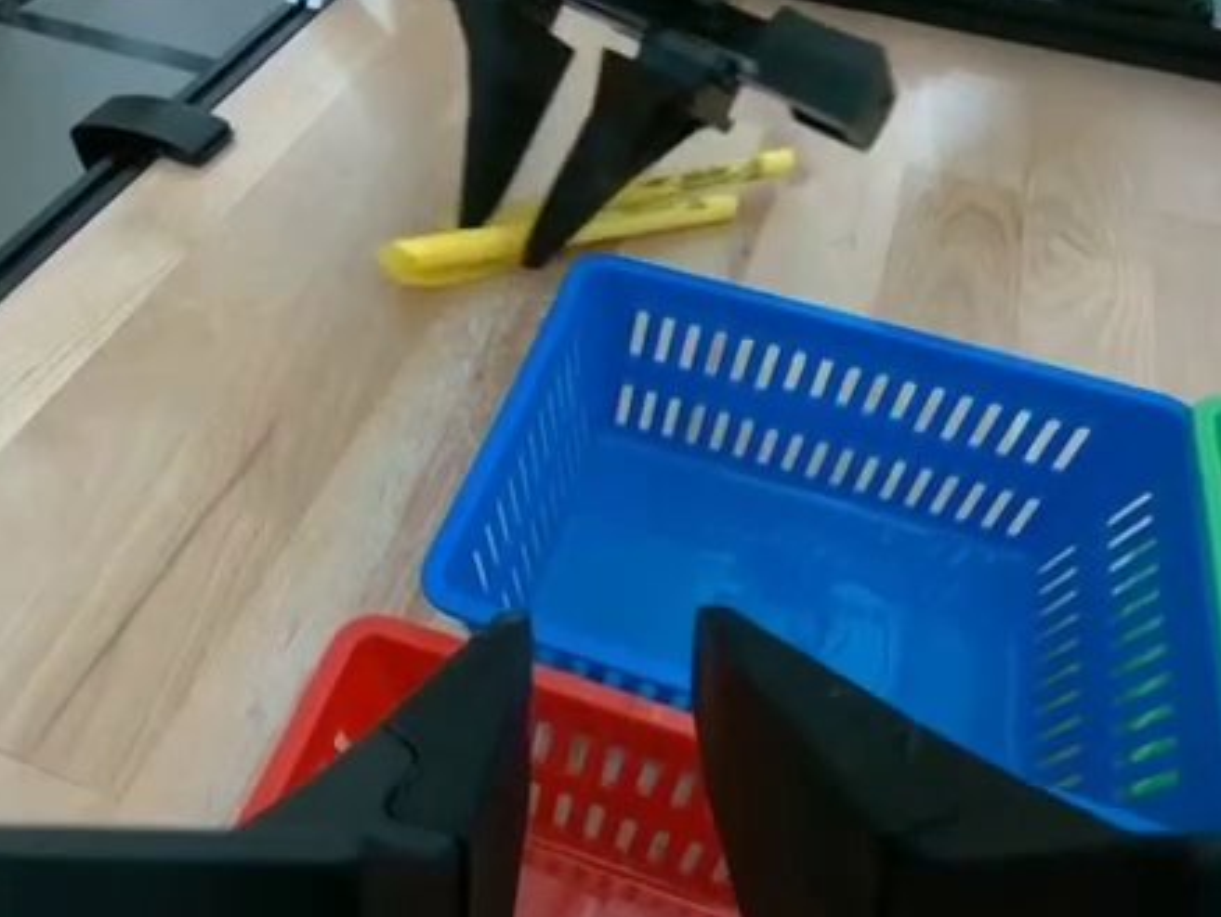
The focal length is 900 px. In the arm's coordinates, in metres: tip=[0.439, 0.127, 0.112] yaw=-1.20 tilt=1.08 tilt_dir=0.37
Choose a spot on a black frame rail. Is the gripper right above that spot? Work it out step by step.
Black frame rail: at (34, 252)
Where the gripper would land: (561, 908)
Error right in the image ~ -0.181 m
Error up in the image ~ 0.212 m
Image right, in the arm's axes = (cos(yaw), sin(yaw)) = (cos(-1.20), sin(-1.20)) = (0.362, -0.932)
Image up, in the arm's axes = (-sin(yaw), cos(yaw)) = (0.932, 0.362)
Move = error right * image right + error up * image up = -0.181 * (0.362, -0.932) + 0.212 * (0.932, 0.362) = (0.132, 0.245) m
New position = tip + move = (0.439, 0.127) + (0.132, 0.245) = (0.571, 0.372) m
Distance to move = sqrt(0.132**2 + 0.245**2) = 0.278 m
Lined up (within 0.02 m)? 0.278 >= 0.02, so no
